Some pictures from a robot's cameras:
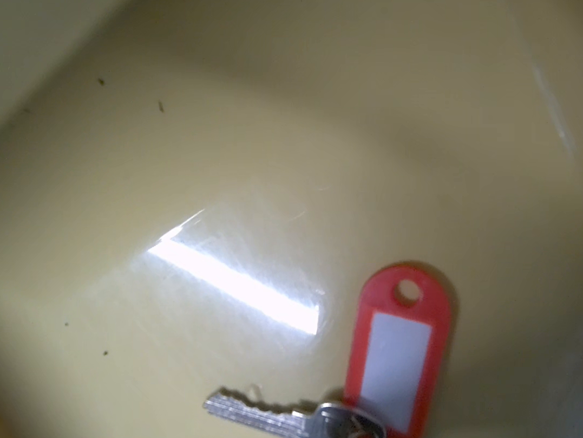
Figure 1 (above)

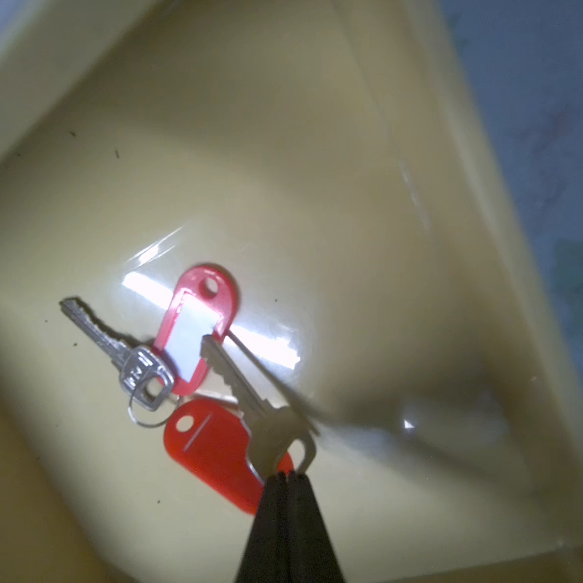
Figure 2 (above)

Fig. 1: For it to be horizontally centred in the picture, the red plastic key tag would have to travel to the left.
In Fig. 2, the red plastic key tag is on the left.
